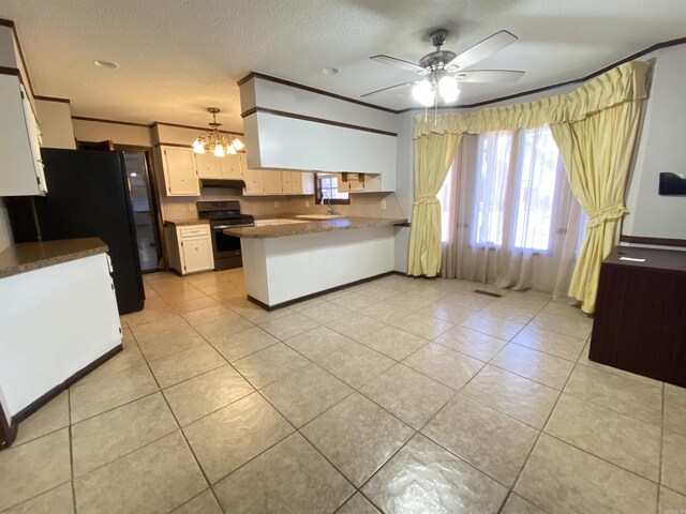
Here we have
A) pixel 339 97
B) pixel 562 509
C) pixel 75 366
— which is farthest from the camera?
pixel 339 97

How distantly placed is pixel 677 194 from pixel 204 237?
5.75m

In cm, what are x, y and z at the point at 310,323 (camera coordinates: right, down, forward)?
(-34, 69, 304)

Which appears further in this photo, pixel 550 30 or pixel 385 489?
pixel 550 30

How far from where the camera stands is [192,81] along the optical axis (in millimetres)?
3070

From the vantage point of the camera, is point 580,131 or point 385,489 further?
point 580,131

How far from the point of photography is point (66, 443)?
63.2 inches

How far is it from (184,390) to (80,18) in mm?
2578

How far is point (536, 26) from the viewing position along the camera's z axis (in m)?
2.14

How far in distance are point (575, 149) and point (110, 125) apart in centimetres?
624

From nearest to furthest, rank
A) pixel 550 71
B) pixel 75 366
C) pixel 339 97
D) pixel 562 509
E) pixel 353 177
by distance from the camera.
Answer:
pixel 562 509
pixel 75 366
pixel 550 71
pixel 339 97
pixel 353 177

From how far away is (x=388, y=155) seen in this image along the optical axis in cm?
440

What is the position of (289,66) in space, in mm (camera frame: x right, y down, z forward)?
(-500, -1793, 2775)

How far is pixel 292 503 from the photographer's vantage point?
1.28 m

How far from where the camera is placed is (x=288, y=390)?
2.01 m

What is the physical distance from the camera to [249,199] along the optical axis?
6094mm

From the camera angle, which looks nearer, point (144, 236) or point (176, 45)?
point (176, 45)

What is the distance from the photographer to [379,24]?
6.86ft

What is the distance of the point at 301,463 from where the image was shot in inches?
57.7

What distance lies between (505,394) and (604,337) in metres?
0.99

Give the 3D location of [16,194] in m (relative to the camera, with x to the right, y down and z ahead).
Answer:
(-2.38, -0.46, 2.15)

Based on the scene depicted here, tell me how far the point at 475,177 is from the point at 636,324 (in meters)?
2.50

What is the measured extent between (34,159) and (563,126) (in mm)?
4814
